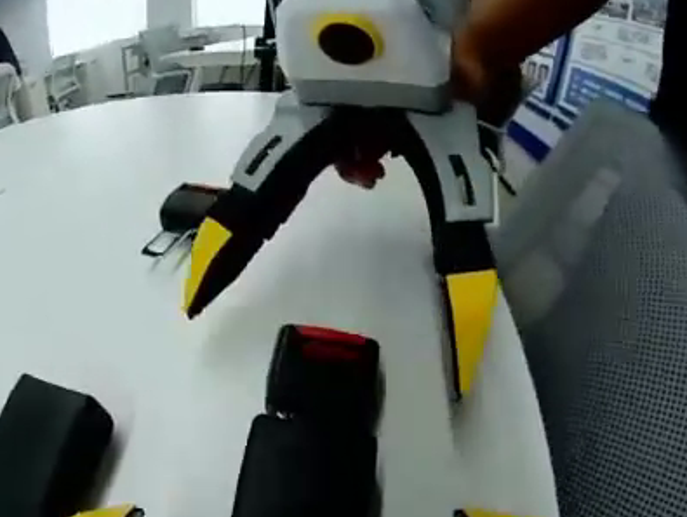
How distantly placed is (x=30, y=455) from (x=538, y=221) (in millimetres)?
360

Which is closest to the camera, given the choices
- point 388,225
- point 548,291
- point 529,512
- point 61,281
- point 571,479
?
point 529,512

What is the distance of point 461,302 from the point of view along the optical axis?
14.1cm

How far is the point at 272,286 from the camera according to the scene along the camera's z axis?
229mm

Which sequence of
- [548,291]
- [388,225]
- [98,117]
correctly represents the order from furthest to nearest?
[98,117] → [388,225] → [548,291]

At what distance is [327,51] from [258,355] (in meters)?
0.153

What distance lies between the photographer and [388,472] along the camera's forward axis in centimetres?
14.4

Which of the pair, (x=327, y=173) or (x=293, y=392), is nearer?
(x=293, y=392)

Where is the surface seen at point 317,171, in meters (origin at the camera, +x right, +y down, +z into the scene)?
(-0.013, -0.047, 0.193)

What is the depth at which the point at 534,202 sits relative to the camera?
29.0cm

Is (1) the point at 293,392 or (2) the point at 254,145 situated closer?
(1) the point at 293,392

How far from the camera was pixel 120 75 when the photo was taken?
368.5 centimetres

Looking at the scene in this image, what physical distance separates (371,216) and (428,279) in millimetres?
86

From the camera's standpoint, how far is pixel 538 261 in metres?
0.270

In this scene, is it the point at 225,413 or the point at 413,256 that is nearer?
the point at 225,413

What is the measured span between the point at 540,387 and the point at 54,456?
0.279m

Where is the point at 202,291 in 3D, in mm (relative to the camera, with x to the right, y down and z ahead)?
(-69, 15, 171)

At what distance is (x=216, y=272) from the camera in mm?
173

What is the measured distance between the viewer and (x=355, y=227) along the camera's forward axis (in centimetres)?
30.4

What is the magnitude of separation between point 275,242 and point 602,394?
24.4 centimetres

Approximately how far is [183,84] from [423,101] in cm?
248.4

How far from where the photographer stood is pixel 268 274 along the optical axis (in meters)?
0.239

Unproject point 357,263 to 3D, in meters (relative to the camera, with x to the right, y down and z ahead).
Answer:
(0.010, 0.004, 0.263)
